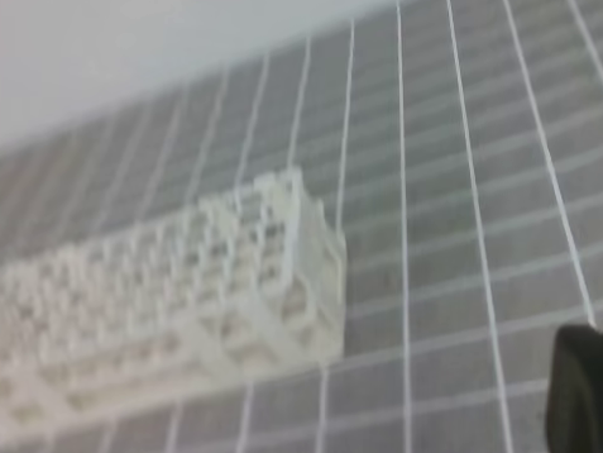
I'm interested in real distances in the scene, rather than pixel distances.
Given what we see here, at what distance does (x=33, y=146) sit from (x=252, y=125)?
0.33 meters

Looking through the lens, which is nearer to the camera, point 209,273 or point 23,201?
point 209,273

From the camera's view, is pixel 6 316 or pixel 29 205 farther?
pixel 29 205

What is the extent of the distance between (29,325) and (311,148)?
24.4 cm

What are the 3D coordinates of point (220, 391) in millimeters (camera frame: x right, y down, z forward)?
(-47, 96, 450)

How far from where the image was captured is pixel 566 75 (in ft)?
1.72

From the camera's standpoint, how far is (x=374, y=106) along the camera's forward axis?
606mm

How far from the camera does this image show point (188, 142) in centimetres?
70.8

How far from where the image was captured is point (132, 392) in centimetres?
47.0

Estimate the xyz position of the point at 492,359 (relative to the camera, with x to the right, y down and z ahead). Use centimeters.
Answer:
(9.4, 6.6, 37.9)

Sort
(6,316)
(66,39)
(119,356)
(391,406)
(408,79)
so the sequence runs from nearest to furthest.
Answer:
(391,406)
(119,356)
(6,316)
(408,79)
(66,39)

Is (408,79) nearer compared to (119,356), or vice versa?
(119,356)

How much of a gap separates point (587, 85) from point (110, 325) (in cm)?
34.4

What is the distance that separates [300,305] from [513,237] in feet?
0.42

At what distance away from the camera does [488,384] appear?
371 mm

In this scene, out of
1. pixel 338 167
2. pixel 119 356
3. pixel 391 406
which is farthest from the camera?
pixel 338 167

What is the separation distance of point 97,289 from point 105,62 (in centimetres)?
38.9

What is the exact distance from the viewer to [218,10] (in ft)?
2.52

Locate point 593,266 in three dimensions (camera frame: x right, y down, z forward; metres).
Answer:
(0.149, 0.020, 0.393)

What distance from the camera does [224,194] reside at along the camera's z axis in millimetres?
613

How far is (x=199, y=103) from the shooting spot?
2.495 ft

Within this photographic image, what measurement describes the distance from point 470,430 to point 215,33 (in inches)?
21.48

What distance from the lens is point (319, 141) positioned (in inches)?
23.86
